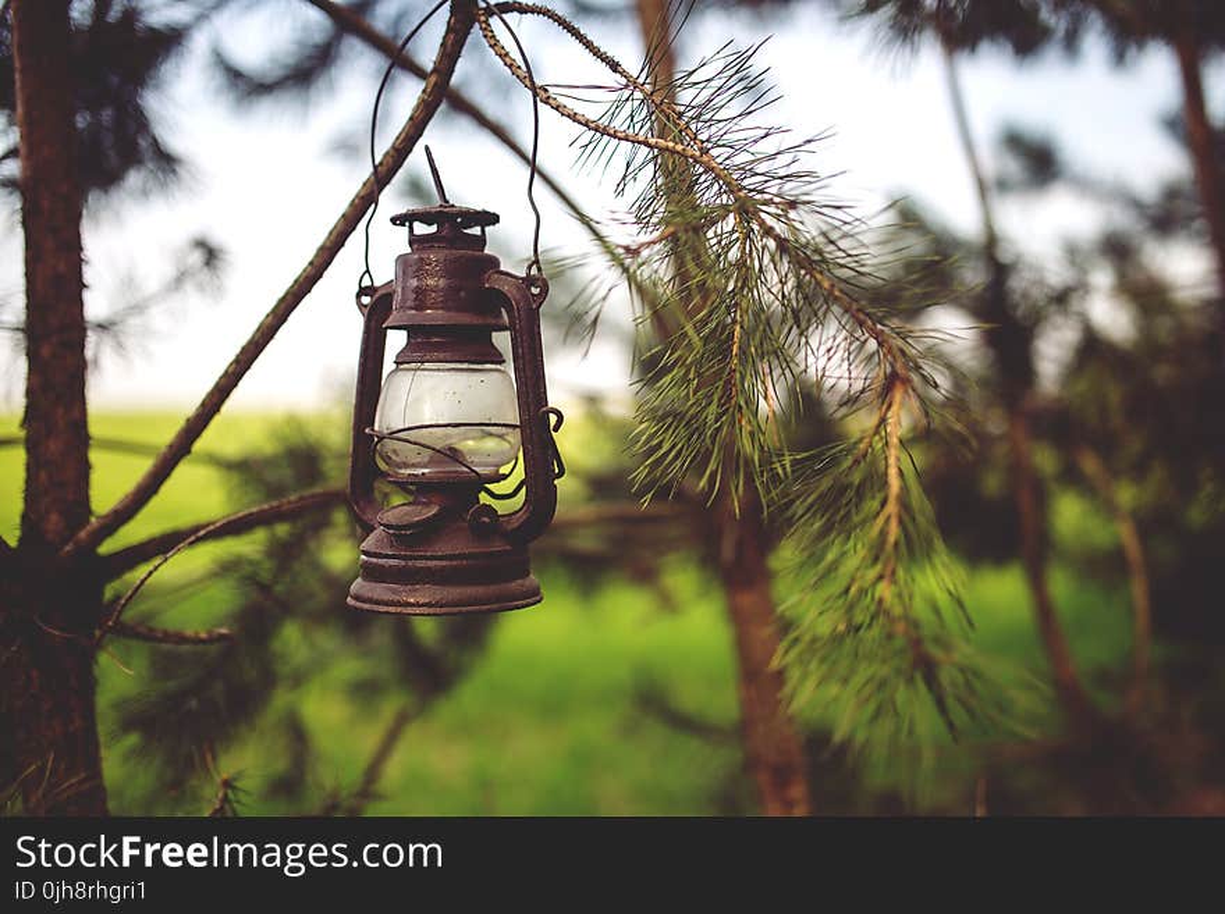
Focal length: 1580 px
[request] How far do you reckon the lantern glass globe @ (447, 419) is from the kerosene lantern @ (453, 425) in mm? Answer in a sentence.
[reply] The straight-line distance between the lantern glass globe @ (447, 419) and the kerosene lantern @ (453, 425) is 5 mm.
[request] Give the depth of the lantern air vent cap @ (446, 219) relative to the camera. Report lengths in mm. Answer in a sentence.
[reply] The depth of the lantern air vent cap @ (446, 219) is 842 mm.
[request] Work out how far the thin twig @ (192, 541) is from the camera's viewpoint. Report lengths in mm. Answer in a sentence.
[reply] The z-distance from the camera to the thin twig @ (192, 541) is 917 mm.
[request] Estimate the distance between the camera and pixel (784, 753). Report lengths in mm. Answer in a sentence.
[reply] The camera depth at pixel (784, 753) is 1320 mm.
[request] please estimate depth for the pine branch @ (217, 530)
Report lengths in mm. Answer in a sentence.
[reply] The distance from the camera to the pine branch @ (217, 530) is 946 mm.
[request] Report the depth value at the kerosene lantern @ (453, 425). Report lengths in mm. Answer in a sentence.
[reply] The photo places the kerosene lantern @ (453, 425) at a depth of 845 mm.
[request] What distance separates pixel (486, 367) from the camera in mm? Answer in a sentence.
[reply] The distance between the lens and pixel (486, 367) is 854 mm.
